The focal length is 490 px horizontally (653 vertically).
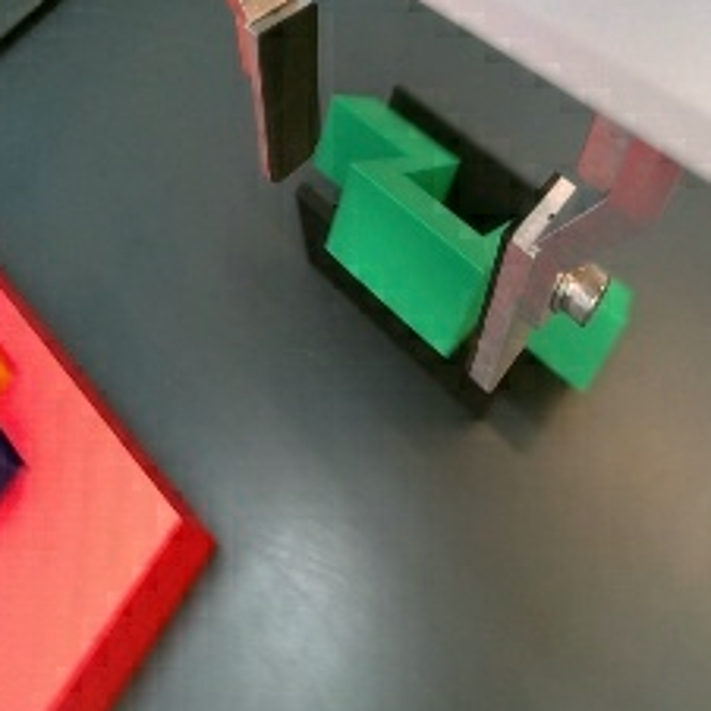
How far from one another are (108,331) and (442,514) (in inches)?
7.92

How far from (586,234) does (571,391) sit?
0.579 feet

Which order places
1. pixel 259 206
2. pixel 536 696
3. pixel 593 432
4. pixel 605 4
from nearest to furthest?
pixel 605 4
pixel 536 696
pixel 593 432
pixel 259 206

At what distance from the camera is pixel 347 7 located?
0.356 m

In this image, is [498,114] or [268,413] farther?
[498,114]

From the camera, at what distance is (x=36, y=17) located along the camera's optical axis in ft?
1.209

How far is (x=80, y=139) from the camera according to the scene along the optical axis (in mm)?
328

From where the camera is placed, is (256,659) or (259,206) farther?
(259,206)

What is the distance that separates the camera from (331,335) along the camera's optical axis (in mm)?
275

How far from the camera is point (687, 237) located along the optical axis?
0.285 m

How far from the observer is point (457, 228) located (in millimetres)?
195

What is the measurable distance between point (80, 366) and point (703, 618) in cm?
32.8

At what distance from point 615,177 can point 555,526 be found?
17.5cm

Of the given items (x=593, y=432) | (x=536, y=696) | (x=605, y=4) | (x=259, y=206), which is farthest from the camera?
(x=259, y=206)

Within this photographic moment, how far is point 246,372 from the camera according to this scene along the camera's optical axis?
27.0cm

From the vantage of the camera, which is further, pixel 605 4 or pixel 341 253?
pixel 341 253

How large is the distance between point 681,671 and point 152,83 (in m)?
0.398

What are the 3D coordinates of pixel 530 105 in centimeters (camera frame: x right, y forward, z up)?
(11.4, 32.0, 12.3)

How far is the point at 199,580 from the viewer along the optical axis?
9.34 inches

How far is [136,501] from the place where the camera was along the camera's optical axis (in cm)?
19.6

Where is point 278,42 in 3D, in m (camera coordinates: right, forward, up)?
(-0.023, 0.144, 0.070)

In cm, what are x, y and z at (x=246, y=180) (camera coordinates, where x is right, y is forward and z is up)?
(-6.9, 31.1, 8.3)

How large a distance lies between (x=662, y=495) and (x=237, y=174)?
0.274 meters
